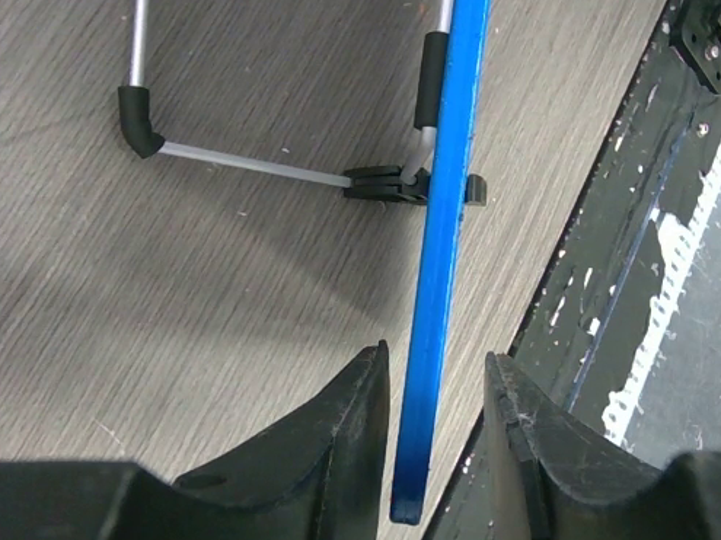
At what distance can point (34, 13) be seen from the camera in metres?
0.24

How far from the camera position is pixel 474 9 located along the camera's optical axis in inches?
3.79

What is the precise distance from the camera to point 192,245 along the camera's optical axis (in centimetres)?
27.2

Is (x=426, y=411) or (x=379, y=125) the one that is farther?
(x=379, y=125)

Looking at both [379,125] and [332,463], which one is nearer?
[332,463]

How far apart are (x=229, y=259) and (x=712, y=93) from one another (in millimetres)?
386

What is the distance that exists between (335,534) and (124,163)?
0.698 feet

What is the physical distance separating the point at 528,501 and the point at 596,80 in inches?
14.71

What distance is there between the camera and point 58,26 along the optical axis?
0.24 metres

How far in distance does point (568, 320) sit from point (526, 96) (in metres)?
0.14

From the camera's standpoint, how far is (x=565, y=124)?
376mm

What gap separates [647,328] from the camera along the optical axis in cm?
42.6

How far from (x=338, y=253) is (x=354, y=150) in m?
0.05

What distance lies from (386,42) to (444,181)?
0.23 m

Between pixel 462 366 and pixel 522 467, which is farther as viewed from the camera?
pixel 462 366

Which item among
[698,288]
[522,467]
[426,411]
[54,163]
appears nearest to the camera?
[522,467]

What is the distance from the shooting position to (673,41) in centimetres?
42.0

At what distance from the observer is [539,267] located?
37.2cm

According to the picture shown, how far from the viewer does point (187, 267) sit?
0.890ft

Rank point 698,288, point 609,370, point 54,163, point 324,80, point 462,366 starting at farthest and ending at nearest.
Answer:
point 698,288
point 609,370
point 462,366
point 324,80
point 54,163

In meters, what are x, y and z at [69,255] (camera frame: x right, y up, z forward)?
(-0.107, 0.005, 0.250)

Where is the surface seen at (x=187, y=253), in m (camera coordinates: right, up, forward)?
(-0.070, 0.006, 0.271)

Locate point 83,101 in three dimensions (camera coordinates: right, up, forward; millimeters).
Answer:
(-101, 62, 249)
